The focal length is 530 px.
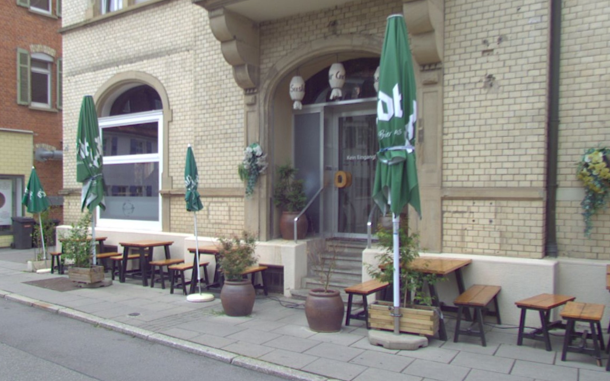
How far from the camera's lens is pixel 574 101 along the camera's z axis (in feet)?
23.4

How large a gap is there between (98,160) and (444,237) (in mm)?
5925

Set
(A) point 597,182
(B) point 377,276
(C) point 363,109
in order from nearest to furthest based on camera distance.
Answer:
(A) point 597,182 → (B) point 377,276 → (C) point 363,109

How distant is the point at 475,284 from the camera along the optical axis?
7092 millimetres

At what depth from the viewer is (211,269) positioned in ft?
29.8

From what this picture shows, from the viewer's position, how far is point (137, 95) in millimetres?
13167

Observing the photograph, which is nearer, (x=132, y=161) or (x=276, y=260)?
(x=276, y=260)

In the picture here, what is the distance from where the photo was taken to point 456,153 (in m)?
7.32

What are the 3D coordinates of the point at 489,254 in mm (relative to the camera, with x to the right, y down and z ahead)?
(2267, 787, 7143)

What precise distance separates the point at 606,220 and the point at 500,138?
59.1 inches

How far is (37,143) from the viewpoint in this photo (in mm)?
17223

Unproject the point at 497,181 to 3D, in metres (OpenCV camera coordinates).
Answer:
(2.35, -0.10, 7.13)

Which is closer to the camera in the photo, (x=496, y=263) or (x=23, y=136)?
(x=496, y=263)

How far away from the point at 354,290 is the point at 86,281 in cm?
466

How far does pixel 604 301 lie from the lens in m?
6.86

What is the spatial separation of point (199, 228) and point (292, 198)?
1884 mm

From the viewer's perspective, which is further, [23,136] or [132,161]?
[23,136]

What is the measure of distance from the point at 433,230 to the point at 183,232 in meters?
4.89

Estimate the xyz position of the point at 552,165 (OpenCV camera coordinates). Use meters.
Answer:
(2.93, -0.30, 7.00)

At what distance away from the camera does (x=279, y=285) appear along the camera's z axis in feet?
28.7

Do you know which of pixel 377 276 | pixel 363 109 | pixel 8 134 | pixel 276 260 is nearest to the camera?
pixel 377 276

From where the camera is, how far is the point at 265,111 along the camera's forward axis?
8.72 meters

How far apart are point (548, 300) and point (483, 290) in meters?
0.69
